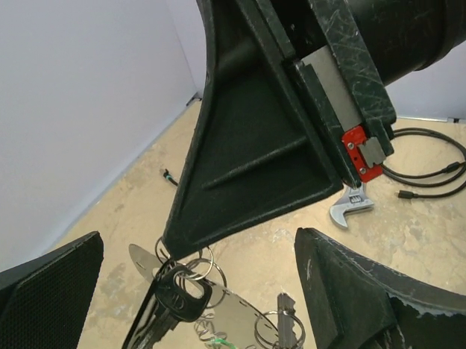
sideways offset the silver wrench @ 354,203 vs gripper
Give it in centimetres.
22.5 cm to the right.
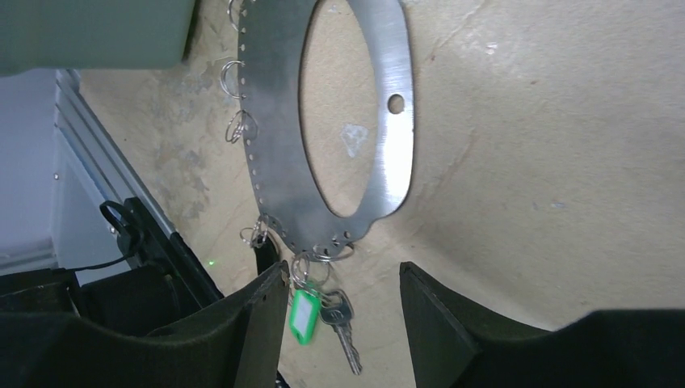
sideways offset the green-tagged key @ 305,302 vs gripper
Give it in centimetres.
2.5 cm to the left.
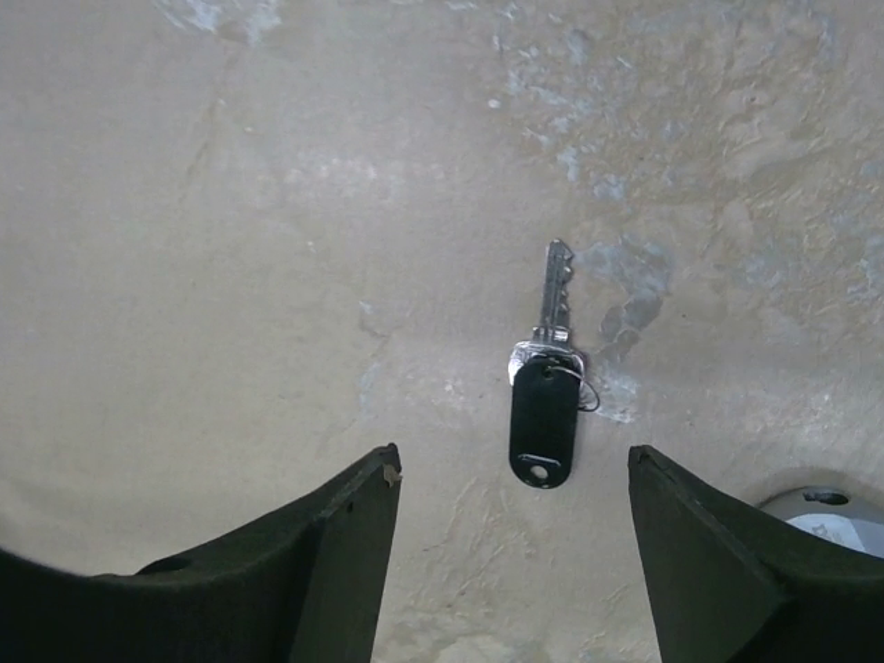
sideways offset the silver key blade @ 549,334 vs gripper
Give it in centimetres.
1.1 cm to the right.
